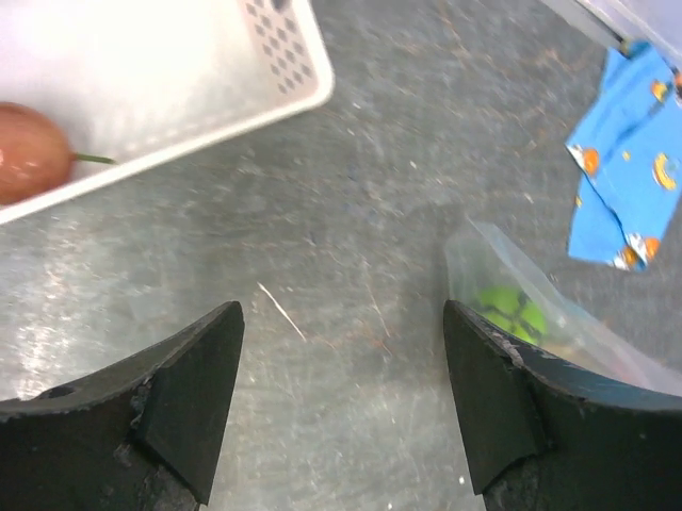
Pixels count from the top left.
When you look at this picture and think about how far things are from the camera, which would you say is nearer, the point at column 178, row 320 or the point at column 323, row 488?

The point at column 178, row 320.

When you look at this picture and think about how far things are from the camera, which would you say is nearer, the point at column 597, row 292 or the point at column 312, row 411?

The point at column 312, row 411.

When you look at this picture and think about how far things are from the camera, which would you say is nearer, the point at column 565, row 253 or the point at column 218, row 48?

The point at column 218, row 48.

